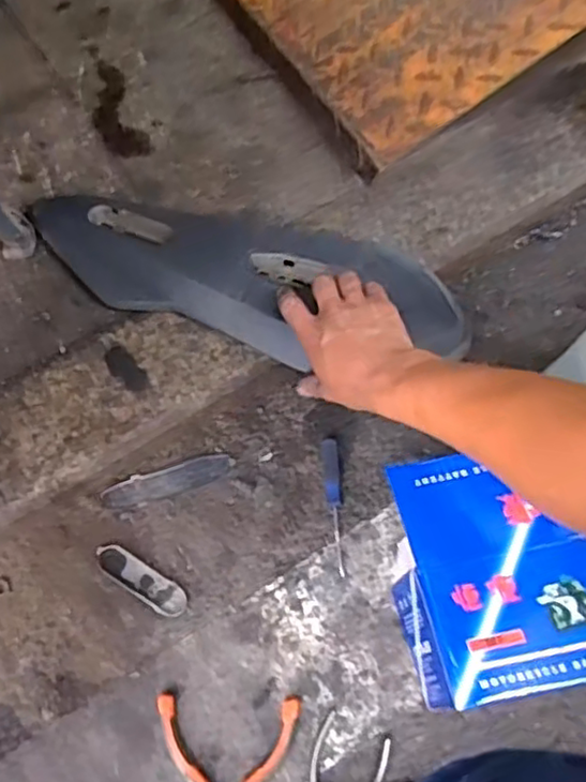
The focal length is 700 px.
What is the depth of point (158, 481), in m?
0.67
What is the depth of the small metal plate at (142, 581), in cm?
64.2
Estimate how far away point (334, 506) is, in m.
0.65
